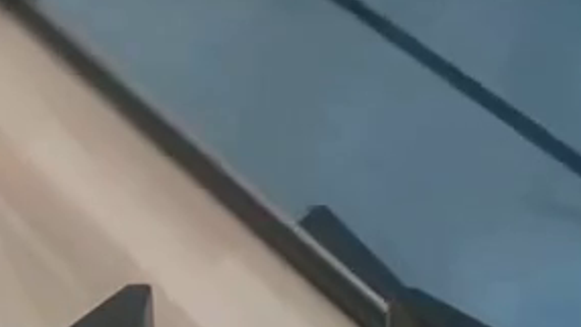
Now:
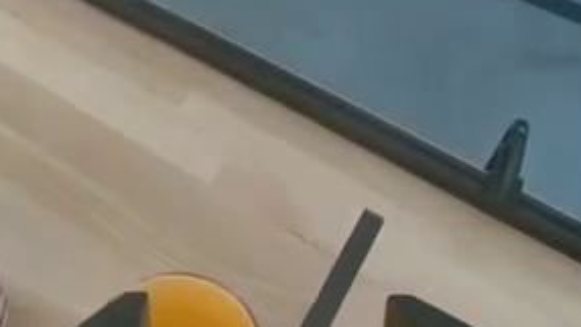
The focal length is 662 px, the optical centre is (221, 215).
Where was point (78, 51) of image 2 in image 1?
[130, 187]
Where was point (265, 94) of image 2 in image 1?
[297, 270]
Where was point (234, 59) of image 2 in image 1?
[275, 230]
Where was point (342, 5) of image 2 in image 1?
[366, 112]
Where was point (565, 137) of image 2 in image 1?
[552, 288]
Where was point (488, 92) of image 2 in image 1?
[488, 228]
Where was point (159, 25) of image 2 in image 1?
[211, 178]
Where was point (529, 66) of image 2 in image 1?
[531, 210]
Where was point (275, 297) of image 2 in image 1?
out of view
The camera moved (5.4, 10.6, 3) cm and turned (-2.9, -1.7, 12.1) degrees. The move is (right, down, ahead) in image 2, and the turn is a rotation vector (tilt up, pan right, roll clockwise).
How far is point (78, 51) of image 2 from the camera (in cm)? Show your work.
Same point in image 1: (130, 187)
Lens distortion: small
Without the rotation = (130, 187) rotated by (2.9, 1.7, -12.1) degrees = (142, 171)
Parallax in y = 171 - 51 = 120 px
Pixels from centre = 171 - 215 = -44 px
Depth = (focal length × move down - pixels from centre × move ahead) / parallax = (662 × 10.6 - (-44) × 3) / 120 = (7017.2 - (-132)) / 120 = 7149.2 / 120 = 59.6 cm
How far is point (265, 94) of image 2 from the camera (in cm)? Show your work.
Same point in image 1: (297, 270)
Lens distortion: small
Without the rotation = (297, 270) rotated by (2.9, 1.7, -12.1) degrees = (323, 218)
Parallax in y = 218 - 94 = 124 px
Pixels from centre = 218 - 215 = 3 px
Depth = (focal length × move down - pixels from centre × move ahead) / parallax = (662 × 10.6 - 3 × 3) / 124 = (7017.2 - 9) / 124 = 7008.2 / 124 = 56.5 cm
